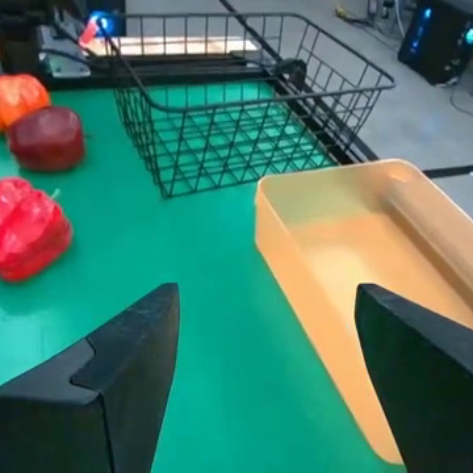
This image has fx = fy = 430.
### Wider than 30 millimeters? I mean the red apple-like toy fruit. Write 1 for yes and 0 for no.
1

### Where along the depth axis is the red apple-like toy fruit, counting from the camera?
Approx. 427 millimeters

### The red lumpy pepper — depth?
Approx. 331 millimeters

